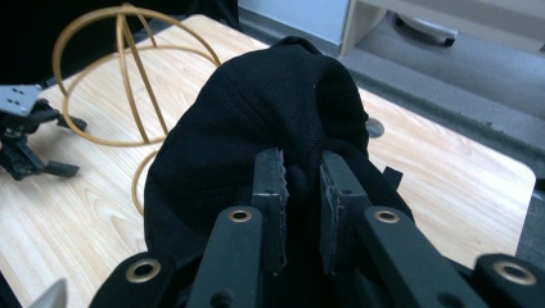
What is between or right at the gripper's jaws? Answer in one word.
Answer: Cap
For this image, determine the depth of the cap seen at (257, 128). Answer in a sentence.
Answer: Seen from the camera, the cap seen at (257, 128) lies at a depth of 11.8 cm.
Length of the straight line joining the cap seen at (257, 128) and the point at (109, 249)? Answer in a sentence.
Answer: The direct distance between the cap seen at (257, 128) and the point at (109, 249) works out to 34.8 cm.
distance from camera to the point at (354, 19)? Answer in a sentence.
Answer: Relative to the camera, the point at (354, 19) sits at a depth of 149.1 cm.
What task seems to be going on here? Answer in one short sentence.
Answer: A robot seems to be picking up or handling a black cap on a table.
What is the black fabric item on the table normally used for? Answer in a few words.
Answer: Wearing on the head
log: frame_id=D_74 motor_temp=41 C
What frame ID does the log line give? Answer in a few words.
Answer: D_74
